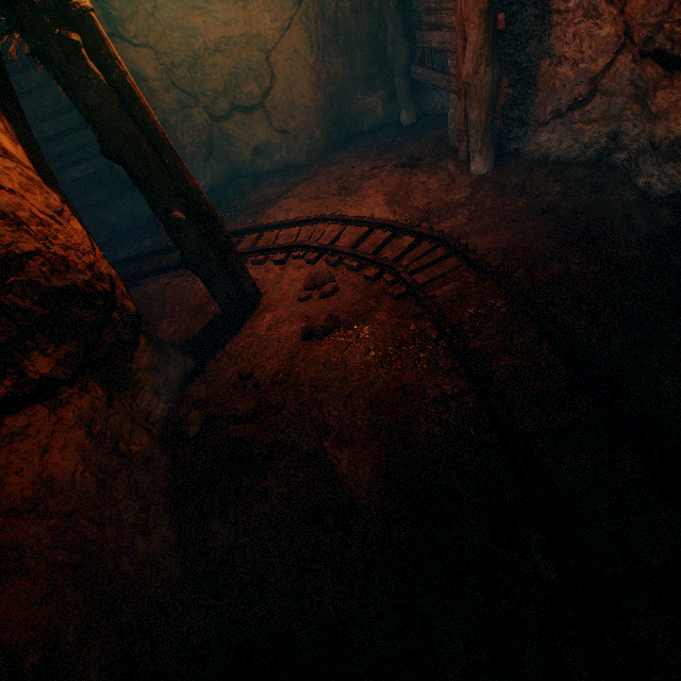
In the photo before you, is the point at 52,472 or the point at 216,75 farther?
the point at 216,75

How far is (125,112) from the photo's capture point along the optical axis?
2.96 meters

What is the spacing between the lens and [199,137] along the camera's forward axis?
764 cm

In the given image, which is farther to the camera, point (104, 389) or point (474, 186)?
point (474, 186)

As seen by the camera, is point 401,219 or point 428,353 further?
point 401,219

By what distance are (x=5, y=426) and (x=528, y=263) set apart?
14.3ft

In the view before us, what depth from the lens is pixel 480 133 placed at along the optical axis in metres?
4.82

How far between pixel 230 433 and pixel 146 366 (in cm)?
130

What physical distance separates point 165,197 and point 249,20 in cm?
527

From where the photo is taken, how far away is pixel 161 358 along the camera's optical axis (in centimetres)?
374

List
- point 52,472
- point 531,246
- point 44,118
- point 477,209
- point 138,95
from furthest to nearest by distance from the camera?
1. point 44,118
2. point 477,209
3. point 531,246
4. point 138,95
5. point 52,472

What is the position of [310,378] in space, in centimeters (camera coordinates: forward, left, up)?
(326, 29, -36)

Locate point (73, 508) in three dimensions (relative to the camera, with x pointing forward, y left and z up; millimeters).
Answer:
(2059, 1611, -1013)

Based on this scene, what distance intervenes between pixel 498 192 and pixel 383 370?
336cm

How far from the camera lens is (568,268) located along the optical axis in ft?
11.0

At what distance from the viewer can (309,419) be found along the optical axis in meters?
3.01

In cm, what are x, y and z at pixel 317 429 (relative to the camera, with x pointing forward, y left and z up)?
(295, 20, -77)

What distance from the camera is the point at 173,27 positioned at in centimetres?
612

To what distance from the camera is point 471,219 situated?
458cm

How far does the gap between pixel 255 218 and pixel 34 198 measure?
15.0ft

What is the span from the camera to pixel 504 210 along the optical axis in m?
4.52

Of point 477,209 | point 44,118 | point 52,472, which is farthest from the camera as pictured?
point 44,118

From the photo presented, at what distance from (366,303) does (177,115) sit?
6.46 meters
